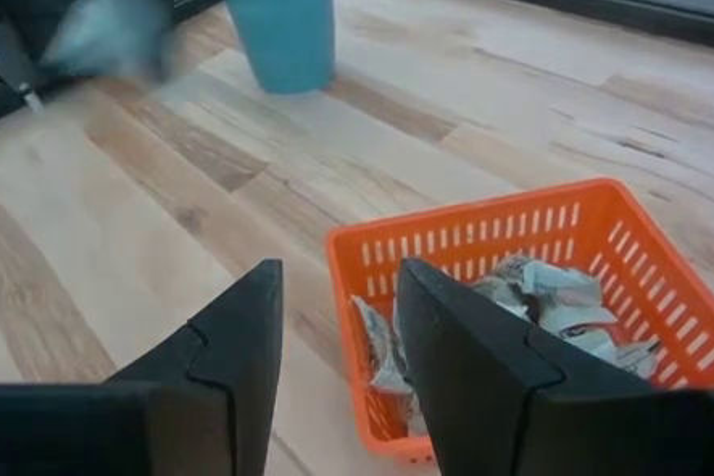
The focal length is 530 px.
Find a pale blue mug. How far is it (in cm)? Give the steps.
Location: (278, 7)
Opposite edges: (229, 13), (332, 6)
Span in the image = √((332 − 229)² + (13 − 6)²) = 103 px
Actual span ≈ 8.6 cm
Distance from the camera = focal length × actual span ÷ span in the image = 530 × 8.6 ÷ 103 = 44.3 cm
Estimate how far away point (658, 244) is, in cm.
24.0
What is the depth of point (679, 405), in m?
0.039
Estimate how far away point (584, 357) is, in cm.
6.6
